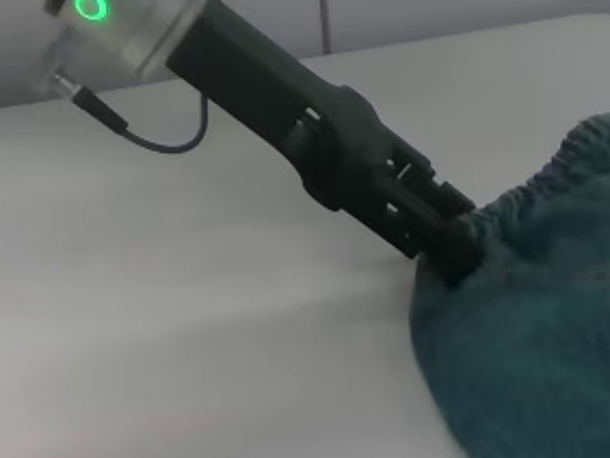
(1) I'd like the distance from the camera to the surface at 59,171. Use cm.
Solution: 69.3
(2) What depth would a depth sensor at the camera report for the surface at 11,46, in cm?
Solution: 77.4
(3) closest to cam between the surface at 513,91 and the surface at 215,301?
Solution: surface at 215,301
